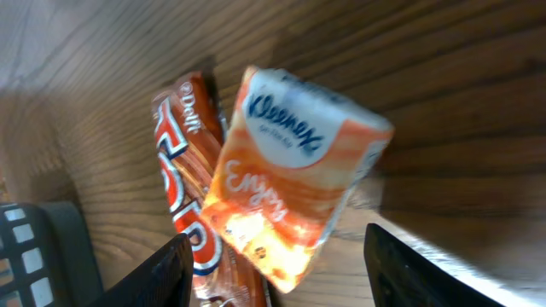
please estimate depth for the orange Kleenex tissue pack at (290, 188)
94 mm
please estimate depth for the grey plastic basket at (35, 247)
269 mm
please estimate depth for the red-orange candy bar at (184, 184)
137 mm
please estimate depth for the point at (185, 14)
152 mm
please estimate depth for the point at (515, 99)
77 mm
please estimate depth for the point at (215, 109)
145 mm
